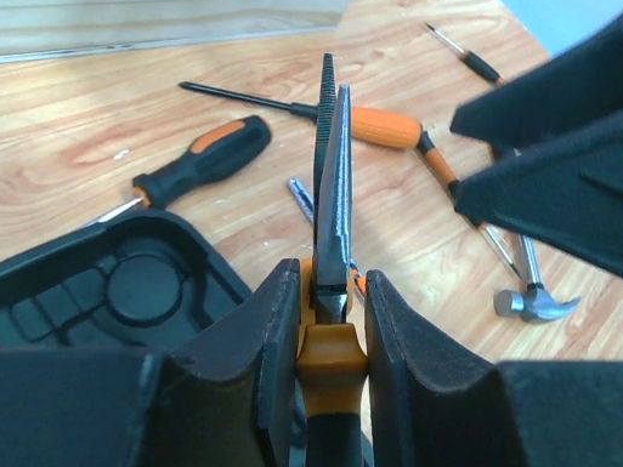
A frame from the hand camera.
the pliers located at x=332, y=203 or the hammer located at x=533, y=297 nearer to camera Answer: The pliers
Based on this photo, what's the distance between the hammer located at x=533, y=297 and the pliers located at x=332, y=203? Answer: 27.3 cm
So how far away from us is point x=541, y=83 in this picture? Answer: 19.2 cm
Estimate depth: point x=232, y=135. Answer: 29.7 cm
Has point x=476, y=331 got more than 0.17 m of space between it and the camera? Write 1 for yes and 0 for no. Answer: 1
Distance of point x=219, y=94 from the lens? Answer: 34.2 cm
